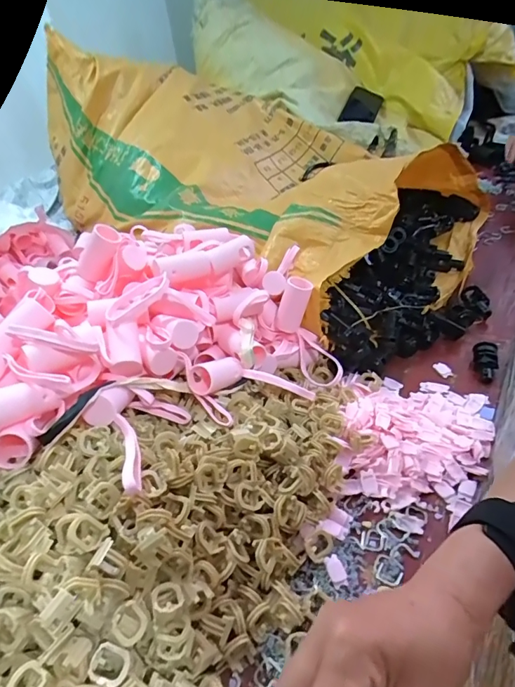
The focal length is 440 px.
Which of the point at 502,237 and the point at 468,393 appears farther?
the point at 502,237

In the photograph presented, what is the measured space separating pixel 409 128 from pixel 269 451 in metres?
0.988

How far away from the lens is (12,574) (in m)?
0.290

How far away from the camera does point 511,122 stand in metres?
1.025

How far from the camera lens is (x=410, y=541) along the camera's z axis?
376 mm

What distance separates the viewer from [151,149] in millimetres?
828

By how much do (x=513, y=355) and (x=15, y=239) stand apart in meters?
0.787

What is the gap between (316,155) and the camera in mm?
932

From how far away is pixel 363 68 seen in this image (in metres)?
1.209

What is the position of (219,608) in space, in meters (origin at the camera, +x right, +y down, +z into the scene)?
(-0.029, 0.200, 0.332)

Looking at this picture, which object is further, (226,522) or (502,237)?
(502,237)

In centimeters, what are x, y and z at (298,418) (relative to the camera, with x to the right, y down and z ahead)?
(4.5, 8.2, 48.0)

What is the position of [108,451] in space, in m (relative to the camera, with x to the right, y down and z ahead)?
(-0.128, 0.093, 0.377)

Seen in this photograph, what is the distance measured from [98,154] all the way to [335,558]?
33.04 inches

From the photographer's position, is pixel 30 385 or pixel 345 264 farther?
pixel 345 264

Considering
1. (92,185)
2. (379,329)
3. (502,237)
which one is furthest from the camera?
(92,185)

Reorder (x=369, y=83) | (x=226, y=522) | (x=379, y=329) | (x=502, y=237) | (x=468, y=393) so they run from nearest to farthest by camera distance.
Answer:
(x=226, y=522) → (x=468, y=393) → (x=379, y=329) → (x=502, y=237) → (x=369, y=83)

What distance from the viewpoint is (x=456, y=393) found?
50.1cm

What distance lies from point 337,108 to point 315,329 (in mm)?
714

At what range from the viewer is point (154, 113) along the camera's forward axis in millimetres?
859

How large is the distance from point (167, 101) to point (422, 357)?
27.97 inches

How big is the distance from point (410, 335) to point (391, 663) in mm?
404

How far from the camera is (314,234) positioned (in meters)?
0.626
